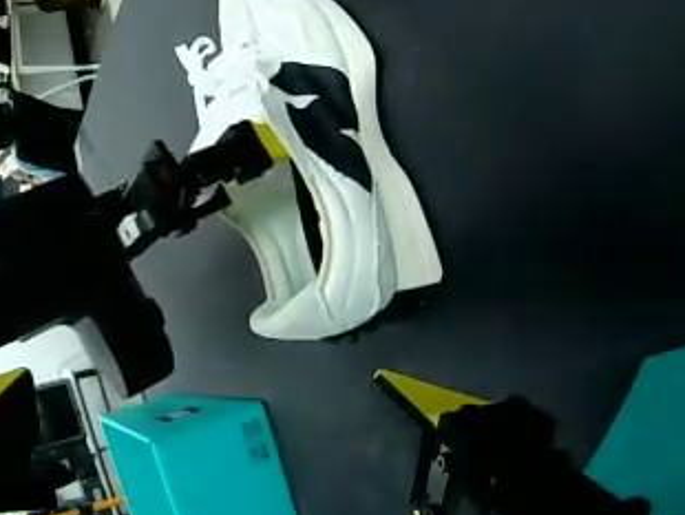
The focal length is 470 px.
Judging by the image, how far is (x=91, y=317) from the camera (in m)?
0.184

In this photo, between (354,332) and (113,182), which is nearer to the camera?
(354,332)

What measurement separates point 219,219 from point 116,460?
0.513m

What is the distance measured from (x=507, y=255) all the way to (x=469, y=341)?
0.065 meters

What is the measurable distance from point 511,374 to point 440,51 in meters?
0.203

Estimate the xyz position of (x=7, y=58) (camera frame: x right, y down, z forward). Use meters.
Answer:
(-2.319, -1.418, 2.465)

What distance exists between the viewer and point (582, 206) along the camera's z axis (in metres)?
0.229

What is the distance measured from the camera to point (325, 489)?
46.1 cm

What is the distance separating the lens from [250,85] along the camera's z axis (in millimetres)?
283

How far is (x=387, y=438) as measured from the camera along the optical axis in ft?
1.236

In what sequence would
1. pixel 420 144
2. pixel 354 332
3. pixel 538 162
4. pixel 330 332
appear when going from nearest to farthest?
1. pixel 538 162
2. pixel 330 332
3. pixel 420 144
4. pixel 354 332

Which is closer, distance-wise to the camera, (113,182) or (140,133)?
(140,133)

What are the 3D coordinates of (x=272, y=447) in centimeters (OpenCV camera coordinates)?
(-7.0, 22.5, 51.6)

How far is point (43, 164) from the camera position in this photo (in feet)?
5.722

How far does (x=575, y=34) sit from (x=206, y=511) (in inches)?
20.82

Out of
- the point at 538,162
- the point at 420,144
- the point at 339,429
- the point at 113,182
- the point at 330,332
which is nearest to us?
the point at 538,162

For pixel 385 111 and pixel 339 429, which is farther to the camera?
pixel 339 429

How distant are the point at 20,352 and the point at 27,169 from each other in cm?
152.2

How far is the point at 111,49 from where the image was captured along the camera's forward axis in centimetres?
70.6

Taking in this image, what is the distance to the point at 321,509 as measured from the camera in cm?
47.4

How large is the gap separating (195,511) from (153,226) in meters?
0.381

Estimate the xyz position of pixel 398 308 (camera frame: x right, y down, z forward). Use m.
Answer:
(0.043, 0.037, 0.345)

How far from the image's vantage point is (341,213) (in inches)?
10.50
